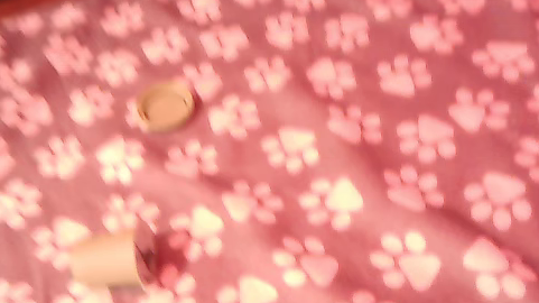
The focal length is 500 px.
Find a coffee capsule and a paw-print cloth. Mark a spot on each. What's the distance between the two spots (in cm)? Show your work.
Coffee capsule: at (109, 259), depth: about 25.1 cm
Paw-print cloth: at (383, 165), depth: about 28.7 cm
Gap across the image: about 15.7 cm
Depth gap = 28.7 - 25.1 = 3.6 cm
Straight-line distance = sqrt(gap across the image^2 + depth gap^2) = sqrt(15.7^2 + 3.6^2) = 16.1 cm
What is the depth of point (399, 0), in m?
0.358
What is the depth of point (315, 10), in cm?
36.5
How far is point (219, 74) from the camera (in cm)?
34.6
